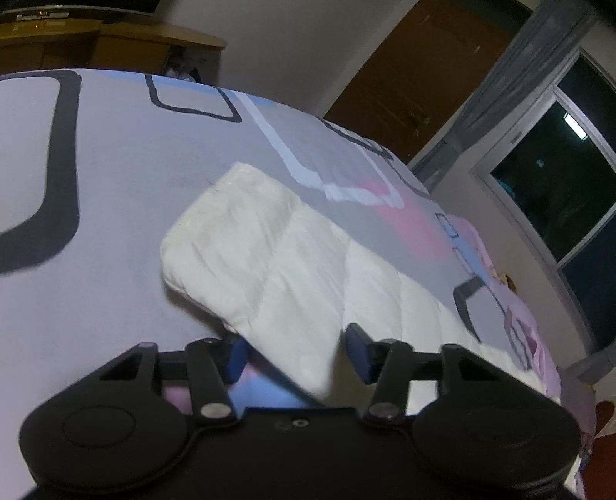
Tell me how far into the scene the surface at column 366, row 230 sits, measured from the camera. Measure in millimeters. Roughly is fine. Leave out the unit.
322
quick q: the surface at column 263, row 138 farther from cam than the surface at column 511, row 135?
no
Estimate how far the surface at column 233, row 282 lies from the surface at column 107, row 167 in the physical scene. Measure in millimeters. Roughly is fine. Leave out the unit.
141
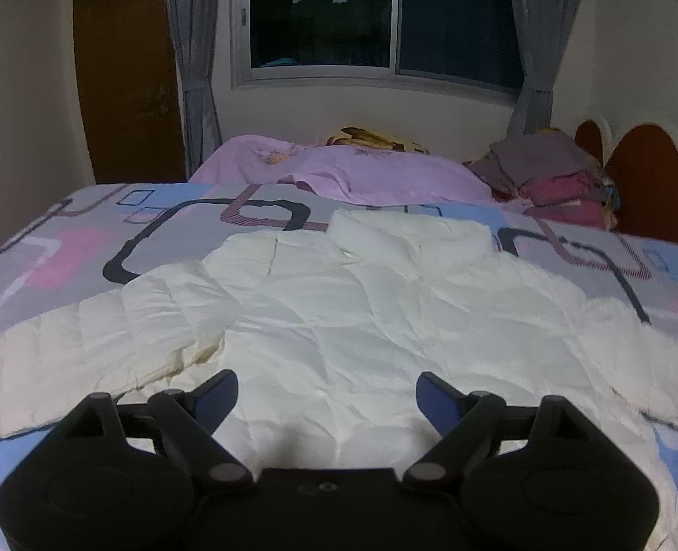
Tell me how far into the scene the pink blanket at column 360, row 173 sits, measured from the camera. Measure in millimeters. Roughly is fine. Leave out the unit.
755
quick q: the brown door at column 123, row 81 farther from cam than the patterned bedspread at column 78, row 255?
yes
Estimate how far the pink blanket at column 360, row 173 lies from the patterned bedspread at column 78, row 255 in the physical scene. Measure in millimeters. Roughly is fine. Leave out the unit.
608
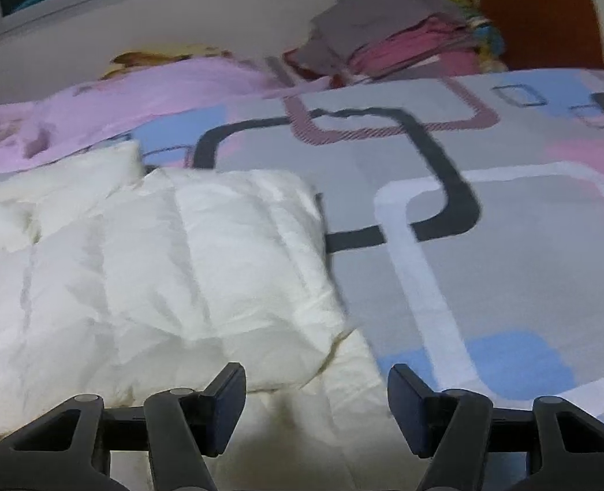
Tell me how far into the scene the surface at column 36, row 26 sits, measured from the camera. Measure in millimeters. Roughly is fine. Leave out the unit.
1442
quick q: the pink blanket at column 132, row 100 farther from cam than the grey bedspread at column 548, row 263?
yes
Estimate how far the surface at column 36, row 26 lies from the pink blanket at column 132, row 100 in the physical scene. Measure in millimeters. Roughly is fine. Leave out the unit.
1334
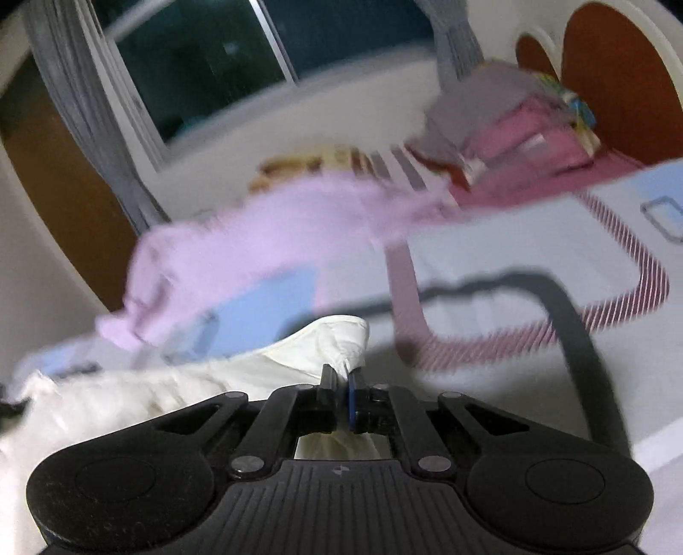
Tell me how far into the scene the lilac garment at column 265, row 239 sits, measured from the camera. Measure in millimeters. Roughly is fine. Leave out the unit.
539
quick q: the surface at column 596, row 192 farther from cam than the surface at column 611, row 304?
yes
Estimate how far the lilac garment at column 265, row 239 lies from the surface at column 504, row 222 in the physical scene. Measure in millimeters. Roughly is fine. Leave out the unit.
391
